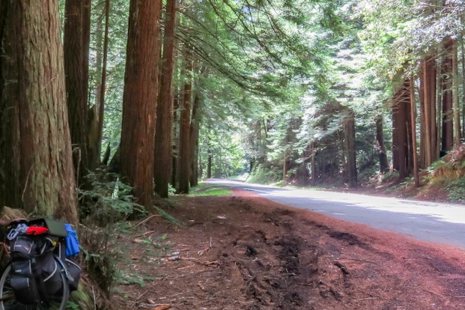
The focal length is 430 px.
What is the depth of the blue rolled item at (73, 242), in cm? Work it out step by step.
Opposite edges: (70, 224), (71, 256)
Physical size: about 29.6 cm
Apparent size = sqrt((71 - 70)^2 + (256 - 224)^2) = 32 px
Depth = focal length * physical size / apparent size = 430 * 29.6 / 32 = 397.8 cm
